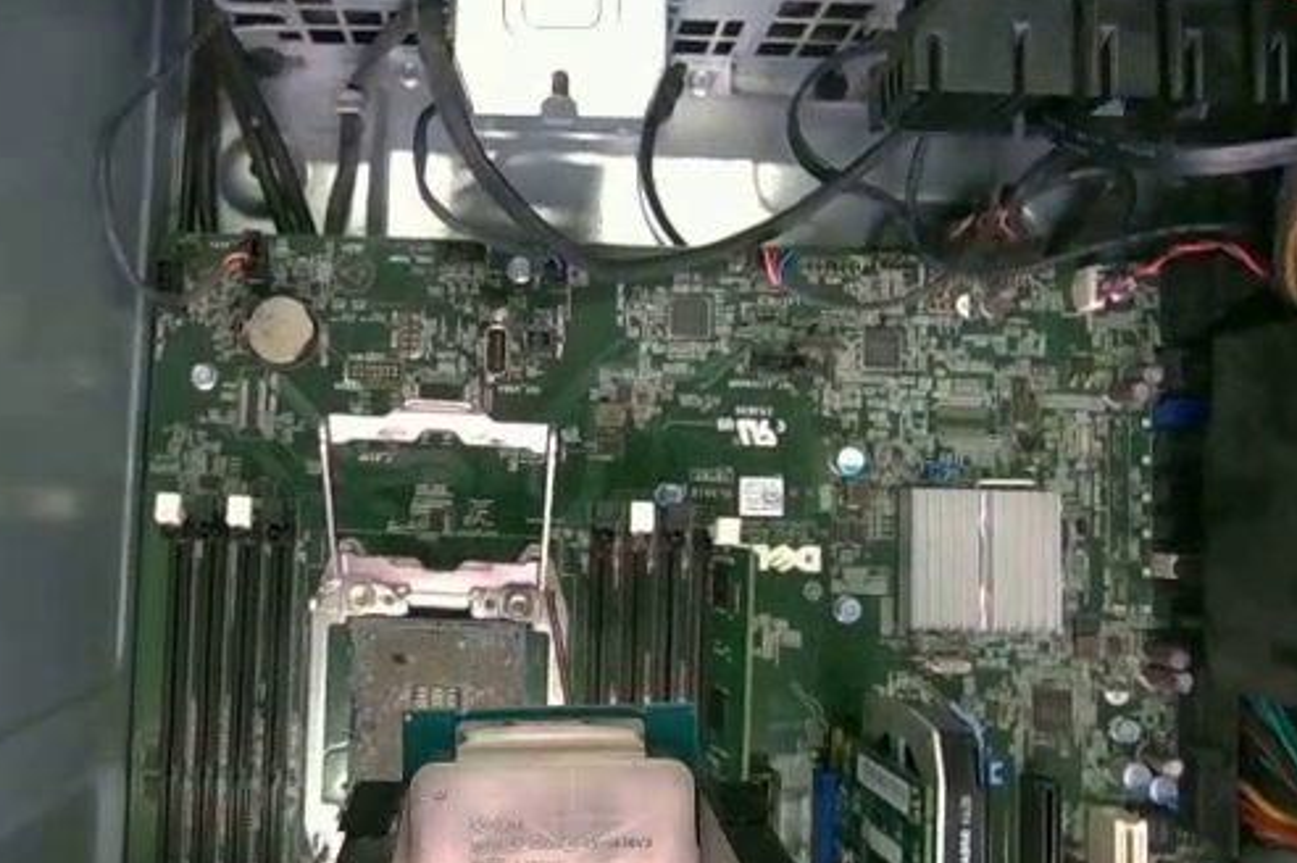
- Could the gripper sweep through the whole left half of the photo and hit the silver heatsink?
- no
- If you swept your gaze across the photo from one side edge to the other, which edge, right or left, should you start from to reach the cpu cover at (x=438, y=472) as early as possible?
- left
